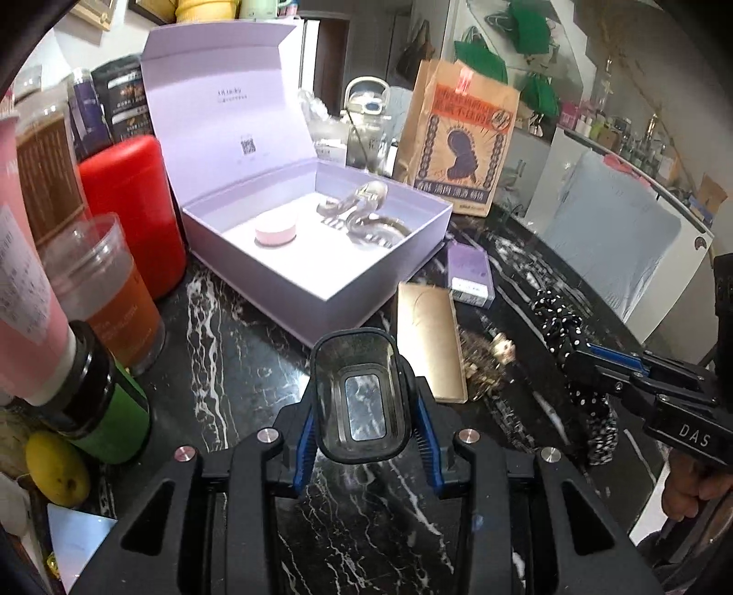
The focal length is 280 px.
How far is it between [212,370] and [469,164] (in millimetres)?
420

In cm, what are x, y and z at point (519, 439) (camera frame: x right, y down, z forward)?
(11.7, 9.8, 17.4)

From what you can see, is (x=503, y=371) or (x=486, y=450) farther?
(x=503, y=371)

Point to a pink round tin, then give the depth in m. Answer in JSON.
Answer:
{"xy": [276, 231], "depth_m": 0.287}

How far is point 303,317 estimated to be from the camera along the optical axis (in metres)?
0.198

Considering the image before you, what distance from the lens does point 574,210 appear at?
0.701 metres

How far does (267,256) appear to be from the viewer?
286mm

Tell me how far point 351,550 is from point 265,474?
107mm

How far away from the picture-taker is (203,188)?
26.1cm

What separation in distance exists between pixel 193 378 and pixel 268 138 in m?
0.310

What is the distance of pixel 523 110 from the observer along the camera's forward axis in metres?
1.697

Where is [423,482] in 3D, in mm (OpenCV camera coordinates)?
(37, 109, 151)

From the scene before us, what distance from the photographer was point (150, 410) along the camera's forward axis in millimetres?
154

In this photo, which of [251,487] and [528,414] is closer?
[251,487]

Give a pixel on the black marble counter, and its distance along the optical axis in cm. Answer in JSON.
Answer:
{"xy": [238, 348], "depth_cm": 20.6}

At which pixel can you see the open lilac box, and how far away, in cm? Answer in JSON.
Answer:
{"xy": [321, 238], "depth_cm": 31.9}

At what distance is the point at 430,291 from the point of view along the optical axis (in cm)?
21.9

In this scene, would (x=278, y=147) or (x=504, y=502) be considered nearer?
(x=504, y=502)

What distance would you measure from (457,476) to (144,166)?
0.913 feet

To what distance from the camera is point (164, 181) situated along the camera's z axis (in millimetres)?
191
